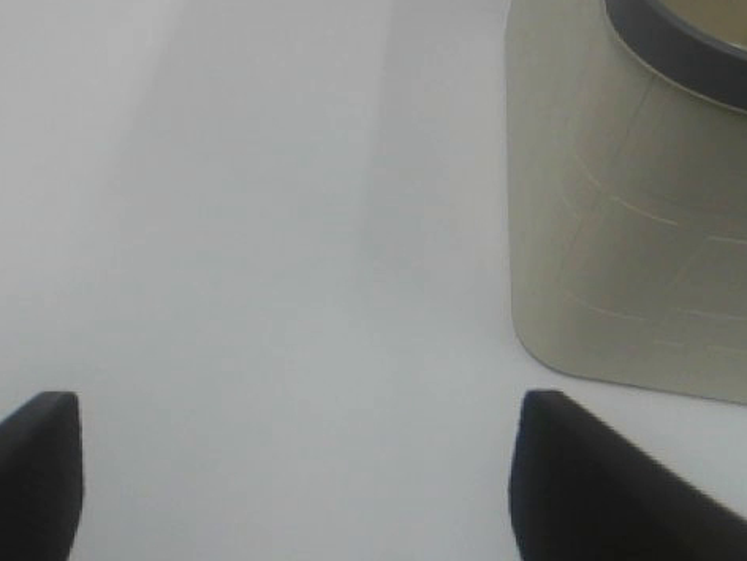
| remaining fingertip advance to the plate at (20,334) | Not in view. |
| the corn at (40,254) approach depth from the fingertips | Not in view. |
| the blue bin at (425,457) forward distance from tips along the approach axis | Not in the image. |
